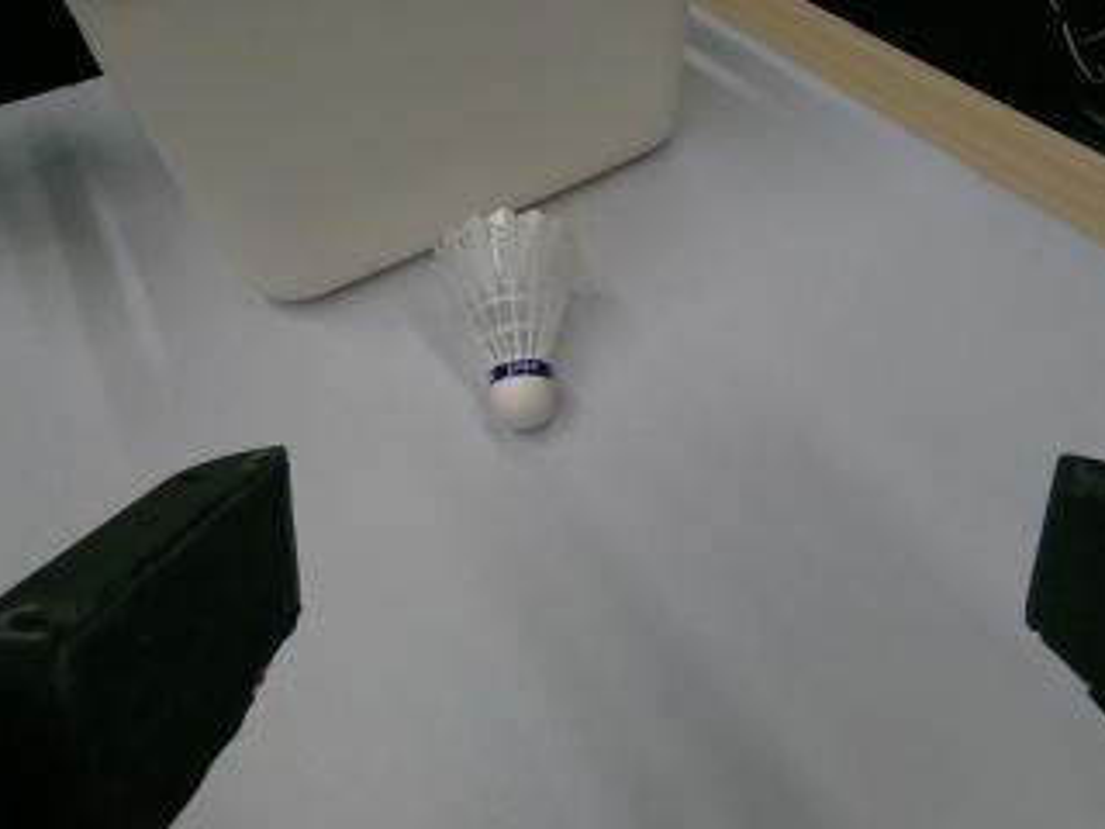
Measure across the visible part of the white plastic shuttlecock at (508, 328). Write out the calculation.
Physical span ≈ 8.3 cm
Endpoints: (495, 212), (519, 425)
Span in pixels = sqrt((519 - 495)^2 + (425 - 212)^2) = 214 px
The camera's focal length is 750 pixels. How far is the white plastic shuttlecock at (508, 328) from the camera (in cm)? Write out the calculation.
Depth = focal length * physical span / span in pixels = 750 * 8.3 / 214 = 29.1 cm
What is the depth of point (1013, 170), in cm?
42.0
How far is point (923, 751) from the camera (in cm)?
22.1
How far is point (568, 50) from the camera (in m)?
0.324
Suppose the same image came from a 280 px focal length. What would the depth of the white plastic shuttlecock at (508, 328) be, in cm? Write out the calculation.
Depth = focal length * physical span / span in pixels = 280 * 8.3 / 214 = 10.9 cm
